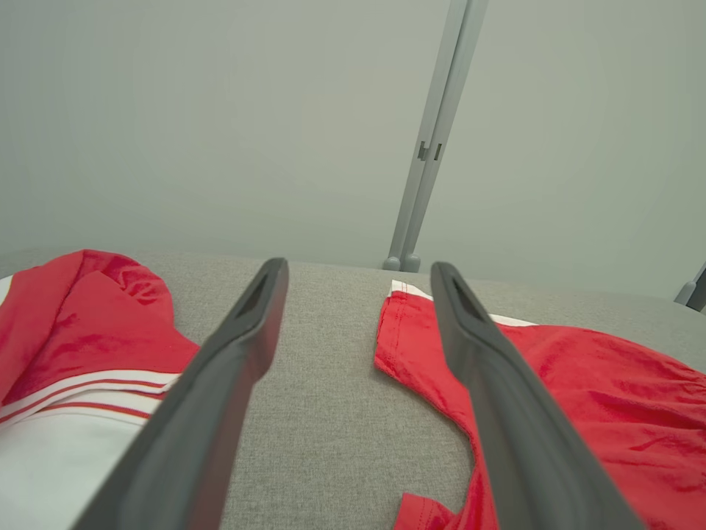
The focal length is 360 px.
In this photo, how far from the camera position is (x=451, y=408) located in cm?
26.3

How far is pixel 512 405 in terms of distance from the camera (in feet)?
0.210

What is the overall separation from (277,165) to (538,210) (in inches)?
22.85

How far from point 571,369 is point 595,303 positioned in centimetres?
23.4

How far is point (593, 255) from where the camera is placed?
896mm

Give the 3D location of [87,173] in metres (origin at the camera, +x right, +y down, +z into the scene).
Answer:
(-0.443, -0.153, 0.575)

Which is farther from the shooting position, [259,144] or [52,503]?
[259,144]

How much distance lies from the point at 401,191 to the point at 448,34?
11.01 inches

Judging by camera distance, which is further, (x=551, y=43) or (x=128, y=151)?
(x=551, y=43)

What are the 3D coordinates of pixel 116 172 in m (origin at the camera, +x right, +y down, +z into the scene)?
(-0.397, -0.155, 0.584)

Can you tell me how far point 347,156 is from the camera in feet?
2.149

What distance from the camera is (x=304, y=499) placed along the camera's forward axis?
0.203 m

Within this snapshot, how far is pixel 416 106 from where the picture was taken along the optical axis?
63.6 centimetres

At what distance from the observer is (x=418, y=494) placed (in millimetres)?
217

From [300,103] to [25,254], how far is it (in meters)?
0.435

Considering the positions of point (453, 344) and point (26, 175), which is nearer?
point (453, 344)

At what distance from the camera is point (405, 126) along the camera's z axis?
2.133 feet

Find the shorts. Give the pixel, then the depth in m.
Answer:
(612, 413), 0.289 m
